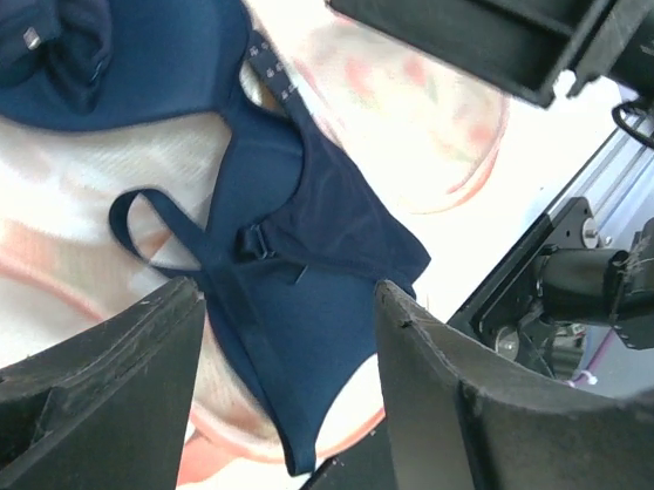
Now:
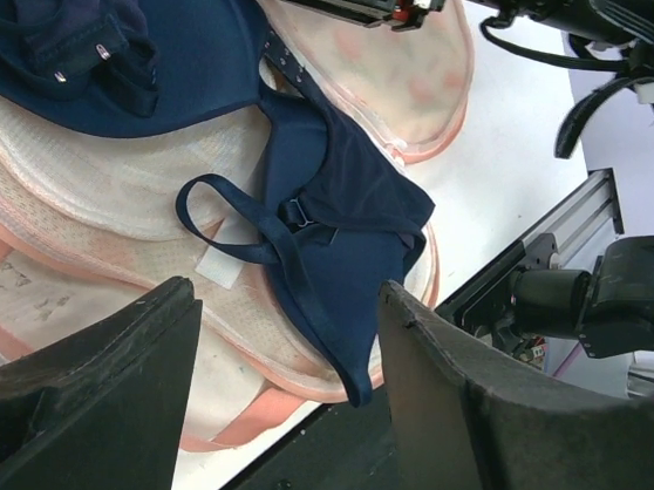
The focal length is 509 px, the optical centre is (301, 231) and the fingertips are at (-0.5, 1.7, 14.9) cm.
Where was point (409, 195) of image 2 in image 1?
[400, 242]
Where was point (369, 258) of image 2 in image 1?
[341, 305]
